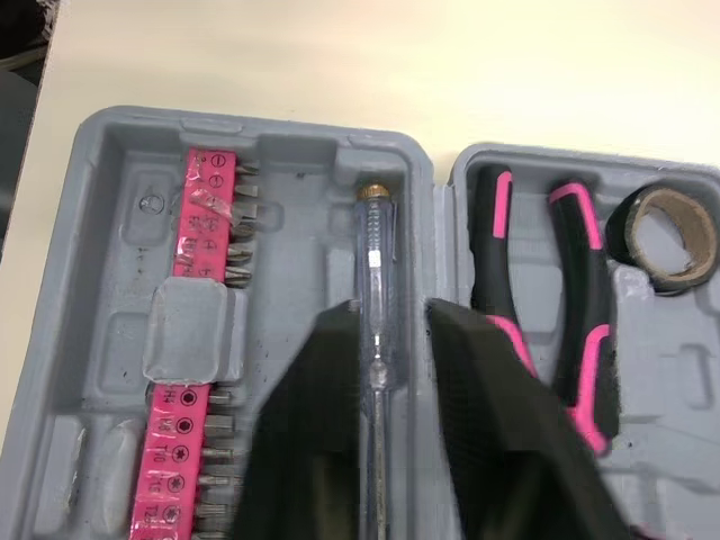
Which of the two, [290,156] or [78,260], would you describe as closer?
[78,260]

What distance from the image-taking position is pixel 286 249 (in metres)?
0.153

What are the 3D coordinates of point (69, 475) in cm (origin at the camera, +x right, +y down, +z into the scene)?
(-8.2, 5.7, 12.2)

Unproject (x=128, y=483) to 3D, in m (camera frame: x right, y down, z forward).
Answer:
(-0.066, 0.060, 0.123)

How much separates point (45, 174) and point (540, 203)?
0.185m

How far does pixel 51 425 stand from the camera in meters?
0.124

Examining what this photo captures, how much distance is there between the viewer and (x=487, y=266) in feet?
0.497

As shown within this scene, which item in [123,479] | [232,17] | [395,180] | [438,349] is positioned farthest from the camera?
[232,17]

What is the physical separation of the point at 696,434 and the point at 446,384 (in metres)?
0.132

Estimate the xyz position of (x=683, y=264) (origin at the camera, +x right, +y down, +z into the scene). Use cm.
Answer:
(12.8, -0.3, 17.4)

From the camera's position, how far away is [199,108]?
168 millimetres

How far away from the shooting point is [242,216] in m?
0.150

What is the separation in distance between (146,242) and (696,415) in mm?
205

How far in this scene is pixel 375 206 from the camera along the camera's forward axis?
0.157 meters

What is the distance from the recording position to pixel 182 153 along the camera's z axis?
156mm

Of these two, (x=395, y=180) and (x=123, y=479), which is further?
(x=395, y=180)

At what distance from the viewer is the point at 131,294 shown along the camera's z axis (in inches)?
5.67

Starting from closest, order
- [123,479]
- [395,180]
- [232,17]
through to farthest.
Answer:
[123,479]
[395,180]
[232,17]

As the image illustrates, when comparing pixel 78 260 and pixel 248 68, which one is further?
pixel 248 68

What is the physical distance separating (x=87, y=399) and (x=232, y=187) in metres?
0.081

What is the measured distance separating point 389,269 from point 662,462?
116 millimetres

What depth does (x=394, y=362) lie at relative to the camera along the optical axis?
0.143 m

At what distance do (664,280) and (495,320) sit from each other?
75 mm
